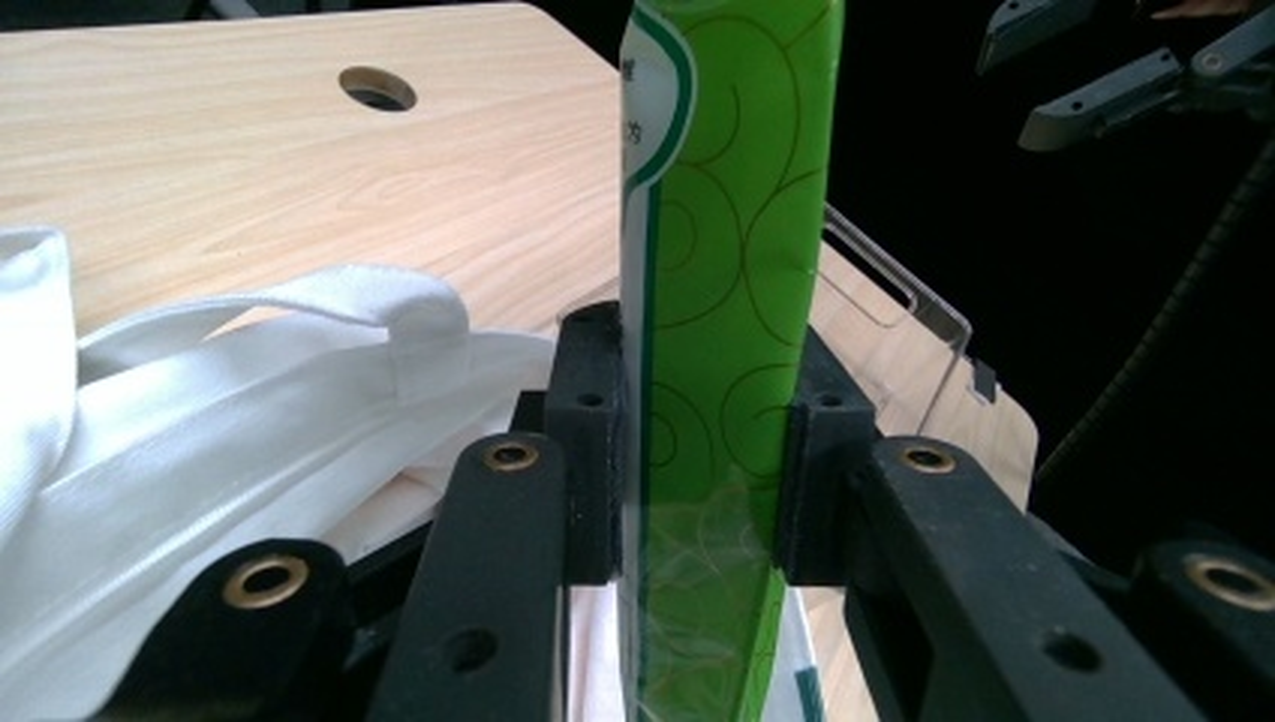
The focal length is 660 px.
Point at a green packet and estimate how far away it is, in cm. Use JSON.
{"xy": [729, 61], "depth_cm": 7.0}
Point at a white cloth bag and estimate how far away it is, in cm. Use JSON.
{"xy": [196, 440], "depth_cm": 16.9}
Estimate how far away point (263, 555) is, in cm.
6.4
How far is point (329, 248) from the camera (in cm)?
33.3
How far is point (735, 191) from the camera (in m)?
0.075
